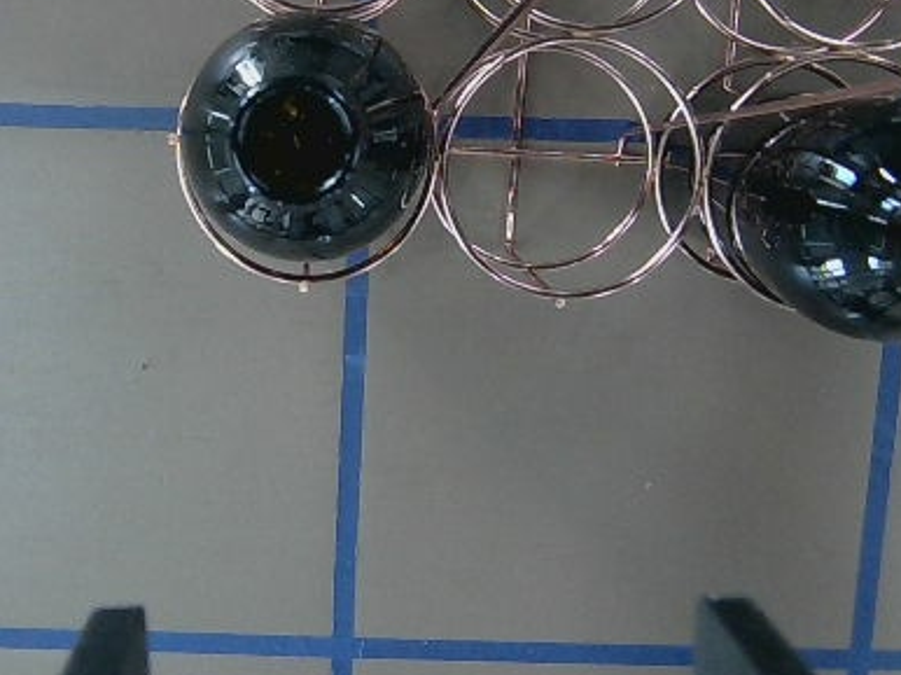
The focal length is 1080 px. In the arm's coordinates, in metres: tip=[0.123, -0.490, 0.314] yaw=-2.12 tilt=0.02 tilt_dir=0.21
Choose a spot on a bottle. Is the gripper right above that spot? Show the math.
Bottle: at (878, 213)
Spot straight below the gripper: (373, 316)
Offset right in the image ≈ 0.131 m
Offset up in the image ≈ 0.053 m
Image right, in the arm's axes = (cos(yaw), sin(yaw)) = (cos(-2.12), sin(-2.12)) = (-0.522, -0.853)
Image up, in the arm's axes = (-sin(yaw), cos(yaw)) = (0.853, -0.522)
Move = offset right * image right + offset up * image up = 0.131 * (-0.522, -0.853) + 0.053 * (0.853, -0.522) = (-0.023, -0.139) m
Goal = tip + move = (0.123, -0.490) + (-0.023, -0.139) = (0.100, -0.629) m
Length of the move = sqrt((-0.023)^2 + (-0.139)^2) = 0.141 m
Lined up (within 0.02 m)? 0.141 >= 0.02, so no
